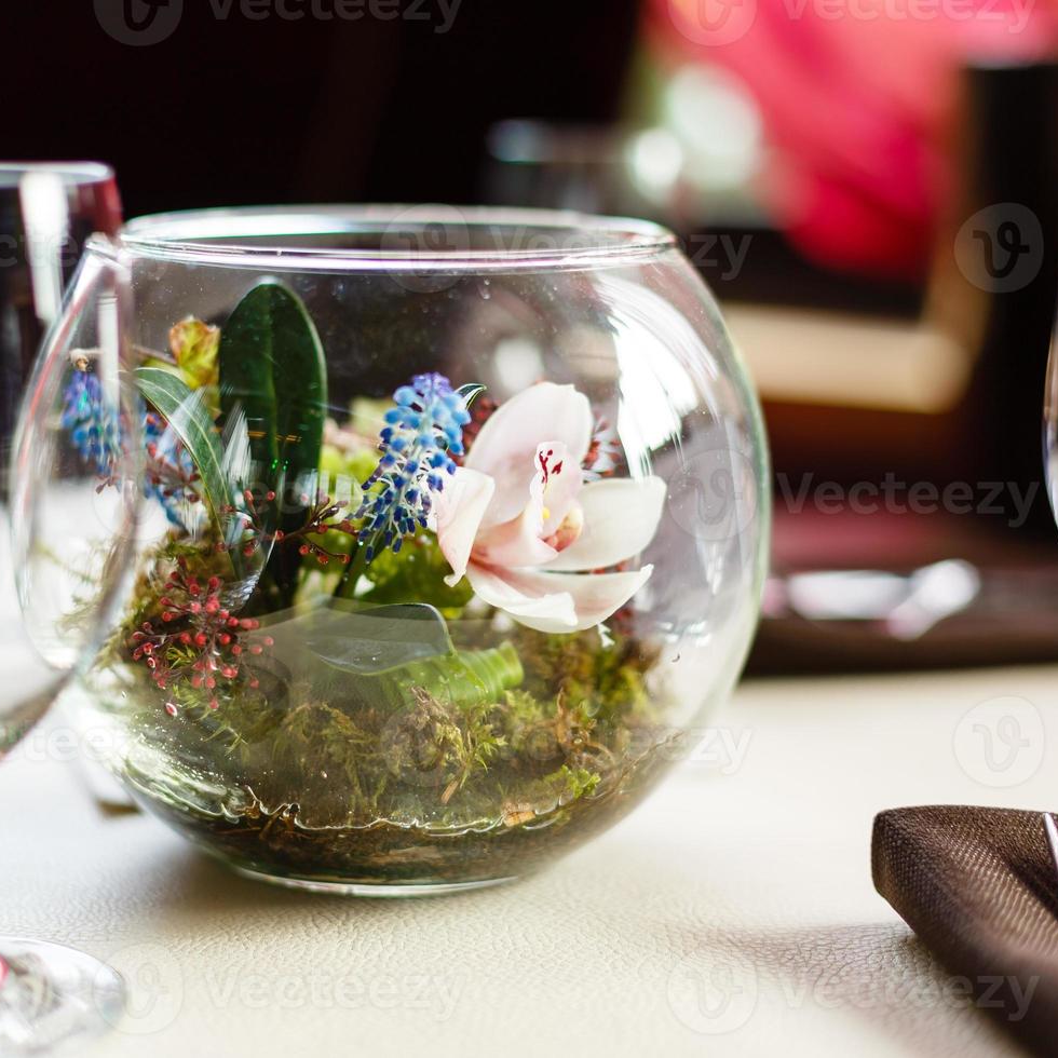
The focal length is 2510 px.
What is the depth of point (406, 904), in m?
0.628
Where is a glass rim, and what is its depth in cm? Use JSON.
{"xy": [392, 224], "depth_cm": 68.1}
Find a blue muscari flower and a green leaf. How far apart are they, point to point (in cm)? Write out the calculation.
Blue muscari flower: pixel (411, 460), depth: about 58.0 cm
Green leaf: pixel (273, 388), depth: about 58.5 cm
Offset across the image: about 3.7 cm
Depth offset = 58.5 - 58.0 = 0.5 cm
Distance = sqrt(offset across the image^2 + depth offset^2) = sqrt(3.7^2 + 0.5^2) = 3.7 cm
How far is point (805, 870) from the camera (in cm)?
65.7
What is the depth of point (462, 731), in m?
0.590
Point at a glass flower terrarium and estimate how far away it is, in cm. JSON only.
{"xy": [422, 537], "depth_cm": 58.4}
